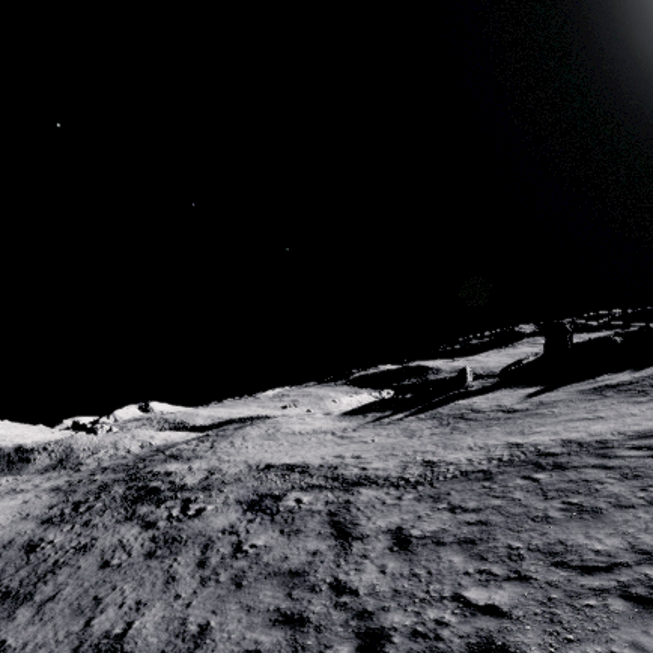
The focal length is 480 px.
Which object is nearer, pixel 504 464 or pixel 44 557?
pixel 504 464

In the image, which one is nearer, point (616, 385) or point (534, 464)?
point (534, 464)

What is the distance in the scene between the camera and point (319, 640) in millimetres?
7624

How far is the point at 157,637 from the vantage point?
9.69 metres

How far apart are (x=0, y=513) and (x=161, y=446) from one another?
22318 mm

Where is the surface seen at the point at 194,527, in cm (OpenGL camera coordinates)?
(-463, -731, -1700)

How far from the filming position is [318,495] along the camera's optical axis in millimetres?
17486

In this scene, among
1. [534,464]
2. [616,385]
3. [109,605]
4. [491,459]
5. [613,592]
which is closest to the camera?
[613,592]

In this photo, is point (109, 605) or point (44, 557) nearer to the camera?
point (109, 605)

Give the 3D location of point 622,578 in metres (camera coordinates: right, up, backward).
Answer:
(4.65, -4.00, -6.66)

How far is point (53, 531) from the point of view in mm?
20518

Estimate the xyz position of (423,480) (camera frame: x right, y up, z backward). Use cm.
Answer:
(348, -562, -1632)

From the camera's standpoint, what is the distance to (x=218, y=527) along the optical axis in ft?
53.6

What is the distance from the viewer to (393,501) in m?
14.5

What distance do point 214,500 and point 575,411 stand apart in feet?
59.5

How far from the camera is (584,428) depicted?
18.6 m

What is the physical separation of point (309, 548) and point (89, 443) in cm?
4706

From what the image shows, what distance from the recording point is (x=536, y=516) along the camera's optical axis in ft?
33.3

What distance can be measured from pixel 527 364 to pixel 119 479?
4220 centimetres

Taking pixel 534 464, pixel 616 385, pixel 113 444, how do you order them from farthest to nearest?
pixel 113 444 → pixel 616 385 → pixel 534 464

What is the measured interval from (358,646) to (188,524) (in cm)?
1204

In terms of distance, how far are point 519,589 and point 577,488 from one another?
16.9 feet

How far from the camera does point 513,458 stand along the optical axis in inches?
648
